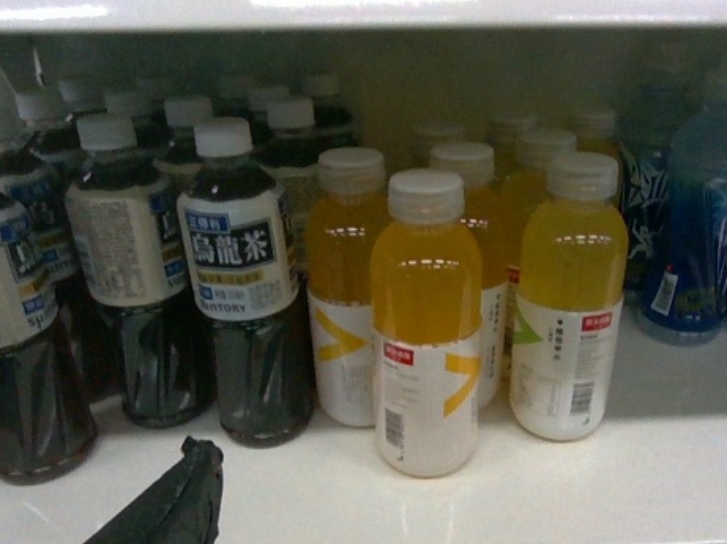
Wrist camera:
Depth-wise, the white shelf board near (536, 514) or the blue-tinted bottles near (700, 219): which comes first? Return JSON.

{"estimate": "white shelf board"}

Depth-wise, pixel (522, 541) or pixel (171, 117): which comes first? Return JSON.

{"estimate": "pixel (522, 541)"}

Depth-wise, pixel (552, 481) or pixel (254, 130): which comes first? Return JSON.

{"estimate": "pixel (552, 481)"}

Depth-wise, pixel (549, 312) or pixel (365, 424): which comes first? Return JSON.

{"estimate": "pixel (549, 312)"}

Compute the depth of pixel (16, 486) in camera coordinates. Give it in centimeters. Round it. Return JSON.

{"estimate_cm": 40}

